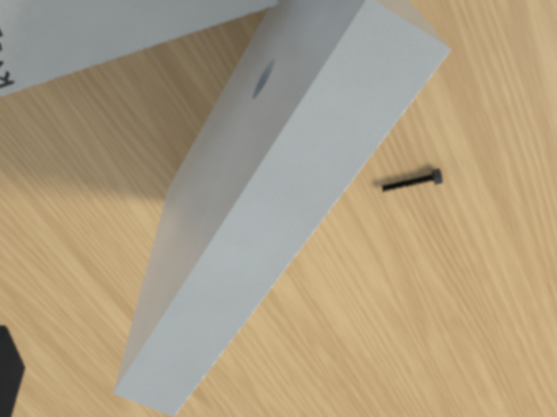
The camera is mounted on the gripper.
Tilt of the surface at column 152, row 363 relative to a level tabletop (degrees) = 0
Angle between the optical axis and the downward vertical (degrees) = 31
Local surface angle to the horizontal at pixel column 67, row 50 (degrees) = 0
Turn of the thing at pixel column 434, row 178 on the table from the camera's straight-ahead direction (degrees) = 78
